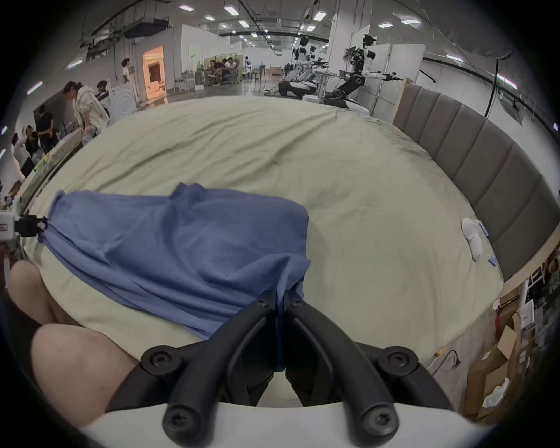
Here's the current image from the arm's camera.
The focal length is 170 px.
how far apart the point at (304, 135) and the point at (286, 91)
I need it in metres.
around 3.764 m
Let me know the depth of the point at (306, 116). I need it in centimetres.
around 53.2 cm
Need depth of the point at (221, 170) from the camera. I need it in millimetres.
around 258 mm
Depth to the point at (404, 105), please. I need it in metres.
around 0.662 m
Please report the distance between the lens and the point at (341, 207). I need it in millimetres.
around 234 mm
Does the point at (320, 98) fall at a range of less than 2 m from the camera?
no
